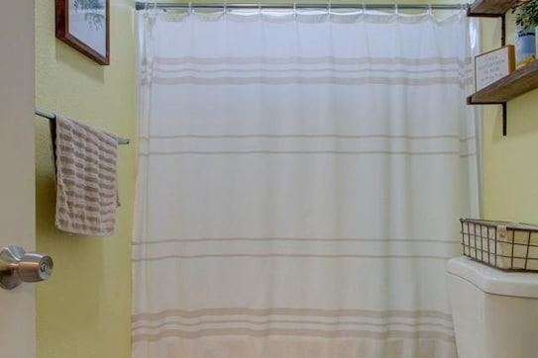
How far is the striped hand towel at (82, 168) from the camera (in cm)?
132.5
